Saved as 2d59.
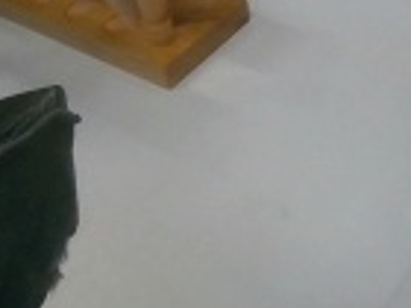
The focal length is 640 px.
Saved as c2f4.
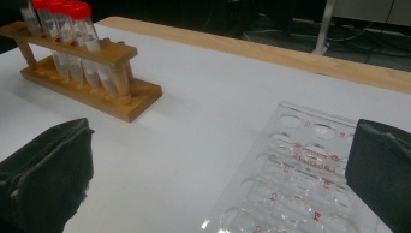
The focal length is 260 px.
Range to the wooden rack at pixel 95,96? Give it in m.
0.339

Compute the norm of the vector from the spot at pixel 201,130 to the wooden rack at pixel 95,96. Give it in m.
0.151

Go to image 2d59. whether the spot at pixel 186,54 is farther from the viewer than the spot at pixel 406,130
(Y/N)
Y

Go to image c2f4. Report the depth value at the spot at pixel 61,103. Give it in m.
0.355

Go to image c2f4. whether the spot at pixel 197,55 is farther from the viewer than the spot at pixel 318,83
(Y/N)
Y

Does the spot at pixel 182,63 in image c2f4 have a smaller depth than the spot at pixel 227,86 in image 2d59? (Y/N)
N

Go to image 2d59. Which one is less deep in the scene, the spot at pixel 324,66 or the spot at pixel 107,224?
spot at pixel 107,224

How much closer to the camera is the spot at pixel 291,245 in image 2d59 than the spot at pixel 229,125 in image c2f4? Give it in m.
0.060

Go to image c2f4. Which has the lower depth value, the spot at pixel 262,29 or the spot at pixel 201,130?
spot at pixel 201,130

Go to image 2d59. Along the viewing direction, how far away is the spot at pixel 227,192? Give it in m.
0.273

